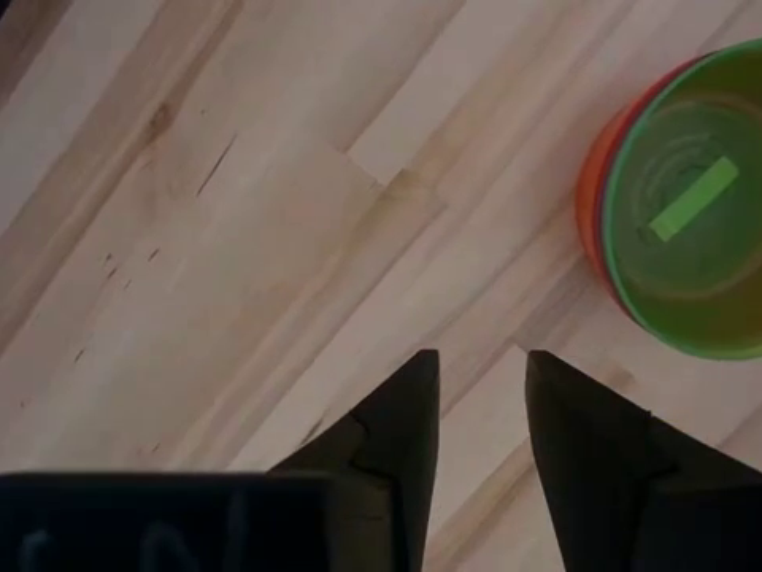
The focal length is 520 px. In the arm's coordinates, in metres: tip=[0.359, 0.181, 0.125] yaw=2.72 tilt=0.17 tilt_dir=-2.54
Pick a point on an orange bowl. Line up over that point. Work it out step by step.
Orange bowl: at (592, 189)
Where the gripper would land: (441, 273)
Gap right in the picture ≈ 0.056 m
Gap up in the picture ≈ 0.039 m
Picture right, in the arm's axes = (cos(yaw), sin(yaw)) = (cos(2.72), sin(2.72)) = (-0.912, 0.409)
Picture up, in the arm's axes = (-sin(yaw), cos(yaw)) = (-0.409, -0.912)
Move = gap right × picture right + gap up × picture up = 0.056 × (-0.912, 0.409) + 0.039 × (-0.409, -0.912) = (-0.067, -0.013) m
Target = tip + move = (0.359, 0.181) + (-0.067, -0.013) = (0.292, 0.168) m
Length of the move = √((-0.067)² + (-0.013)²) = 0.068 m
Lined up before the move (within 0.02 m)? 0.068 ≥ 0.02, so no
